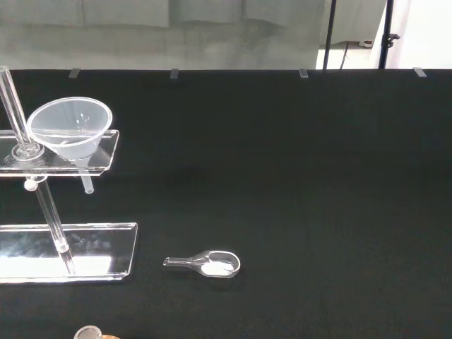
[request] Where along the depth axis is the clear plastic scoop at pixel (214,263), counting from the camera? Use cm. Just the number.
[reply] 60.5
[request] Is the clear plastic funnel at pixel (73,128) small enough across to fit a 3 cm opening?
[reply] no
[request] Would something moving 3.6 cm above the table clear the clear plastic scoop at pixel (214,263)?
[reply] yes
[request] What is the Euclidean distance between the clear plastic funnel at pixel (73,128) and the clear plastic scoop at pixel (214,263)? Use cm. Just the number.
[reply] 26.1
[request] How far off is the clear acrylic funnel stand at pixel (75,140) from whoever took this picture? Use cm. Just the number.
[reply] 49.9
